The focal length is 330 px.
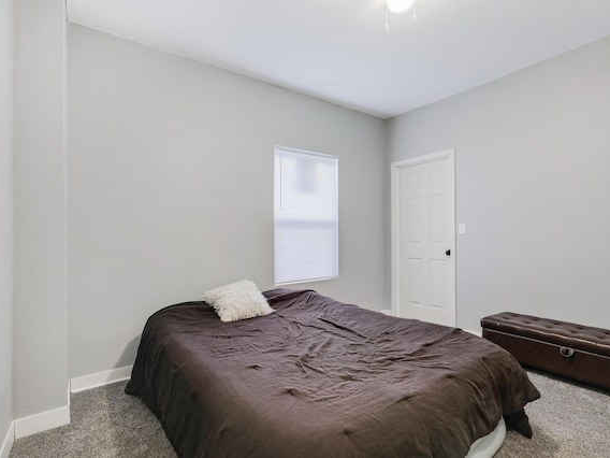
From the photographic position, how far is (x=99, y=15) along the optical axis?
2.29 meters

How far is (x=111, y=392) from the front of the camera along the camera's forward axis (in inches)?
90.2

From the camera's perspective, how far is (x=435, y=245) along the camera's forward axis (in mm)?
3814

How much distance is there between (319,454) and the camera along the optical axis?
960 millimetres

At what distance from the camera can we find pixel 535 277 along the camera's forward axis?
2.98 metres

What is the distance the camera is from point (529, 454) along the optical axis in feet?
5.27

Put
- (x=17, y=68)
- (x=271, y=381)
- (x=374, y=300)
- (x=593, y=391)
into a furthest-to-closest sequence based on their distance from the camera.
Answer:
(x=374, y=300) → (x=593, y=391) → (x=17, y=68) → (x=271, y=381)

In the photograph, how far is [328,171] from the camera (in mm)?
3834

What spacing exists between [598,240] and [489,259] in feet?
2.88

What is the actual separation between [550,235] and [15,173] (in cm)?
393

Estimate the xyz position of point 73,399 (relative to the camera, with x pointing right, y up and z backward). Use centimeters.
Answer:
(-156, -115, -220)

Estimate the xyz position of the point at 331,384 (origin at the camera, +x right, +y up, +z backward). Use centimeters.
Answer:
(11, -65, -137)

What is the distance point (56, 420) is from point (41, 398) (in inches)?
6.3

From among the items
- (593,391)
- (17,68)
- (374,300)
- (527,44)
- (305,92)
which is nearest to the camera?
(17,68)

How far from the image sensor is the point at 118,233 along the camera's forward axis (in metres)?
2.50

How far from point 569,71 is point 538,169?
83cm

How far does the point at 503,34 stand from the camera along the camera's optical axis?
2.51m

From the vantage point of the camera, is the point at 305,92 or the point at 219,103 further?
the point at 305,92

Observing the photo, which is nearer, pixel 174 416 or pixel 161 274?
pixel 174 416

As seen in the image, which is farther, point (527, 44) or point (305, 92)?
point (305, 92)

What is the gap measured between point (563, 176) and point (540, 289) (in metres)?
1.01

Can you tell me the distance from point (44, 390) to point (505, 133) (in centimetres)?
413

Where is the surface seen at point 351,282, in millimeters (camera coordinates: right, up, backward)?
(569, -648, -3974)
